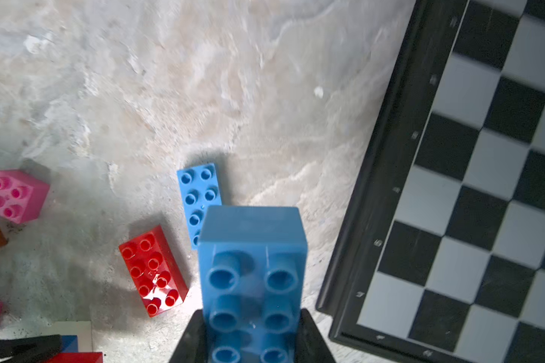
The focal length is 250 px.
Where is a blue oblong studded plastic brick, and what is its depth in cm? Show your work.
Pixel: (254, 247)
Edge pixels: (202, 298), (300, 301)
Apparent span = √((300 − 202)² + (301 − 298)²) = 98 px
Actual span ≈ 3.1 cm
Distance from the camera = focal length × actual span ÷ apparent span = 250 × 3.1 ÷ 98 = 7.9 cm
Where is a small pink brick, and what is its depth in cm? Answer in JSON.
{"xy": [17, 192], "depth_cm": 20.3}
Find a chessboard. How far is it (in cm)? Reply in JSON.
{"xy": [470, 238], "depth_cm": 19.0}
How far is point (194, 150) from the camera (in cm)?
21.8
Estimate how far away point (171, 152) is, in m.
0.22
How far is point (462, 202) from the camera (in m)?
0.19
